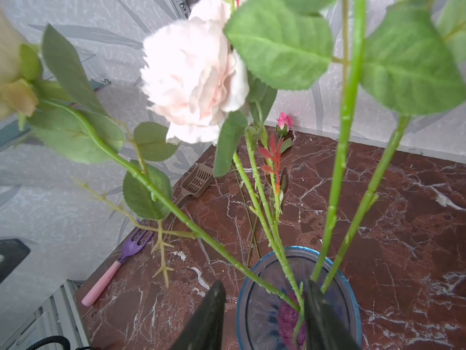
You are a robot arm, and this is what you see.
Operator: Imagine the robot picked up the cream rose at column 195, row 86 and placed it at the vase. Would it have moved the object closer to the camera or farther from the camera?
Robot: farther
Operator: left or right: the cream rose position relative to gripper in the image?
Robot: left
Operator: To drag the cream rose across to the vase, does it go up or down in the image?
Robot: down
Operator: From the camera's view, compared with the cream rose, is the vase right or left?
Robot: right
